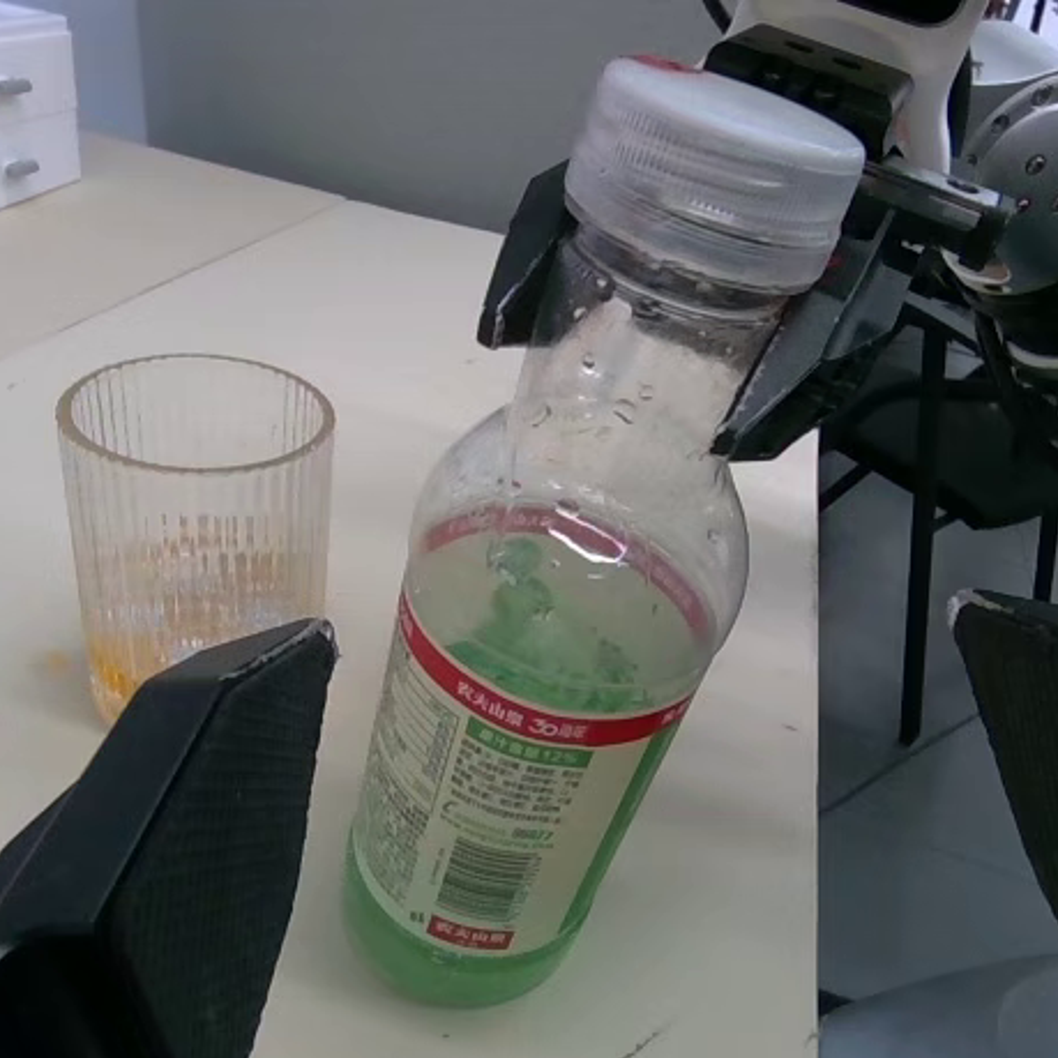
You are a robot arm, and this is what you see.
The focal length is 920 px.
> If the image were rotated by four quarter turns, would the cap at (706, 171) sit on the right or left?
right
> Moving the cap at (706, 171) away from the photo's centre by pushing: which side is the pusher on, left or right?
left
